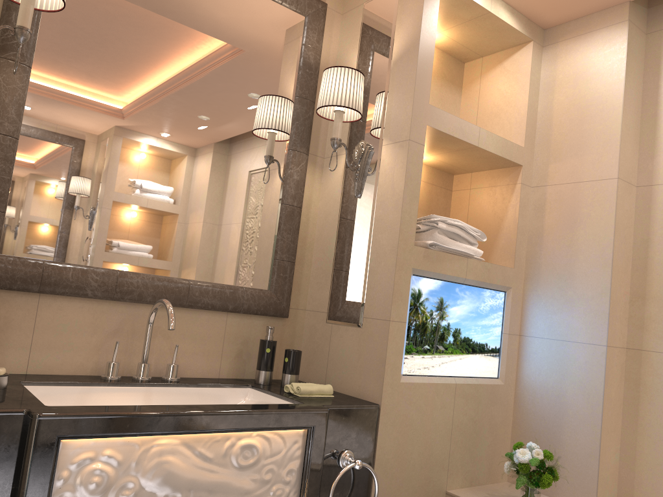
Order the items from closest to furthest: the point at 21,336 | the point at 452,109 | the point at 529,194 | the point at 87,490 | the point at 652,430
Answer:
the point at 87,490 → the point at 21,336 → the point at 652,430 → the point at 529,194 → the point at 452,109

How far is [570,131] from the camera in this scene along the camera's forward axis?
238 centimetres

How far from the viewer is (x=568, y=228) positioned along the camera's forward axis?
2.32m

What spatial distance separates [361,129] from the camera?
224cm

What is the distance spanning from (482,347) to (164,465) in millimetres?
1349

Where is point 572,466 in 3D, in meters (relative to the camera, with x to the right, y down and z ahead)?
(0.91, 0.82, 2.16)

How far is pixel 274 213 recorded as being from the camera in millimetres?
2237

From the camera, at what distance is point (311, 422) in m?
1.69

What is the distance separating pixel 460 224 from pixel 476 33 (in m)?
0.92

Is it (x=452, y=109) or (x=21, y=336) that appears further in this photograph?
(x=452, y=109)

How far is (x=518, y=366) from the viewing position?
94.5 inches

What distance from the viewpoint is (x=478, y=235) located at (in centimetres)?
236

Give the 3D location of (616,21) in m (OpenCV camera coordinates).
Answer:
(1.14, -0.91, 2.30)

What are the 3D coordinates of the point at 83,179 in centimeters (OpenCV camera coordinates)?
(-78, -22, 180)

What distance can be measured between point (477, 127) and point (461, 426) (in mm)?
1161

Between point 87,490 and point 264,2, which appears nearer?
point 87,490

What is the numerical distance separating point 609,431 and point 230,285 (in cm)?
151

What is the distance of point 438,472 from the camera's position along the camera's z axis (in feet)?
6.90

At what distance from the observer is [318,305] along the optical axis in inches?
90.2

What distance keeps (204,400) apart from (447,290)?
0.97m

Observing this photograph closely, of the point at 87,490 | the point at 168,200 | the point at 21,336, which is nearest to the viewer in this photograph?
the point at 87,490

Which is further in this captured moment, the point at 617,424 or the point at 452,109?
the point at 452,109

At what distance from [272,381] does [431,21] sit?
147 centimetres
